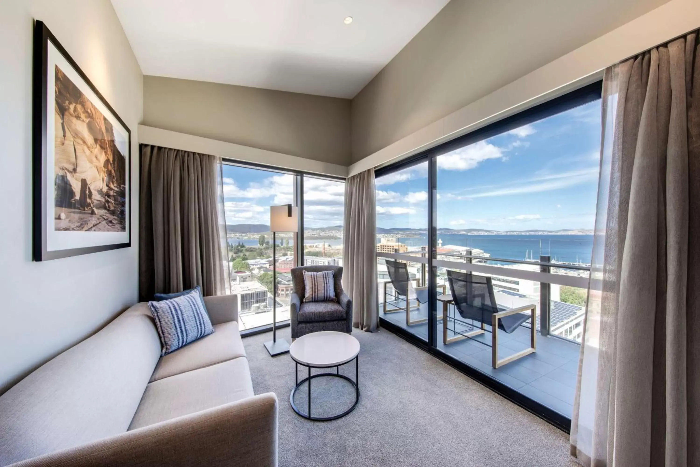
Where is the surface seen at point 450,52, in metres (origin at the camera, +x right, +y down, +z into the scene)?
(0.93, -1.67, 2.30)

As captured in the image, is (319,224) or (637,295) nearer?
(637,295)

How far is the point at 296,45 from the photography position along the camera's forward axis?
2494 millimetres

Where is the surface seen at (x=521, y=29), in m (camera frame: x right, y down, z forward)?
(1.23, -1.47, 1.79)

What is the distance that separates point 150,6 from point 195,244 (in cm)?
200

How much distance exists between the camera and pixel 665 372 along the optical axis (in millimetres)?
1202

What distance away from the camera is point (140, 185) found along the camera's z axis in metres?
2.47

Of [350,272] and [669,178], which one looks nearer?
[669,178]

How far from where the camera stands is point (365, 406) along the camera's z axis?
6.34 ft

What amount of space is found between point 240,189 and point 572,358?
370 centimetres

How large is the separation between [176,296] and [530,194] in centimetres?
314

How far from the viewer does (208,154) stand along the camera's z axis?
2.77 meters

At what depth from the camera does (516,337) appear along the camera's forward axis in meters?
2.35

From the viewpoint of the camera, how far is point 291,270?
10.4 feet

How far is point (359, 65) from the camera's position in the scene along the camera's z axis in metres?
3.04

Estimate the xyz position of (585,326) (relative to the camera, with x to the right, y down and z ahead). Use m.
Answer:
(1.39, 0.55, 1.47)

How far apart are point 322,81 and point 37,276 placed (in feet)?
10.6

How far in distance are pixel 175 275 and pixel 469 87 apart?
3.28 meters

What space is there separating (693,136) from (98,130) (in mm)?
3220

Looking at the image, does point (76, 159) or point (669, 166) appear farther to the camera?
point (76, 159)

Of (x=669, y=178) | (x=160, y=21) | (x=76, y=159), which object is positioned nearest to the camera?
(x=669, y=178)

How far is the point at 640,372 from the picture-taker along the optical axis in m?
1.19

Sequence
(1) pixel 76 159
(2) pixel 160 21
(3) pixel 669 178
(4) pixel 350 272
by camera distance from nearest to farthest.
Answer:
(3) pixel 669 178, (1) pixel 76 159, (2) pixel 160 21, (4) pixel 350 272
